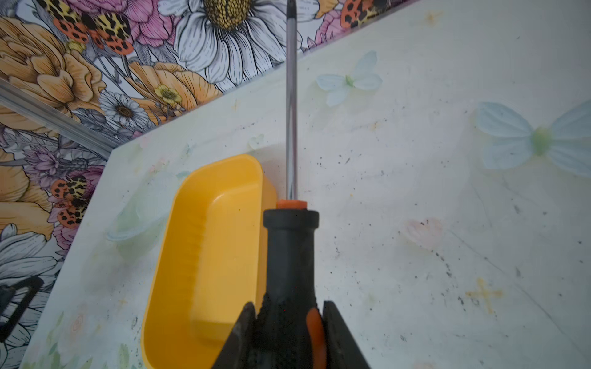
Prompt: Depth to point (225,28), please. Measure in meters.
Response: 0.425 m

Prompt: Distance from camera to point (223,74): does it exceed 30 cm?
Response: yes

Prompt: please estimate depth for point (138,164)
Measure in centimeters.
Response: 53.5 cm

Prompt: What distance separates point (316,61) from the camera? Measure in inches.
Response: 14.8 in

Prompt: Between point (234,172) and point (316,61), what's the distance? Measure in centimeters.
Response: 24.1 cm

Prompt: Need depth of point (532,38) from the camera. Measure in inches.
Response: 9.2 in

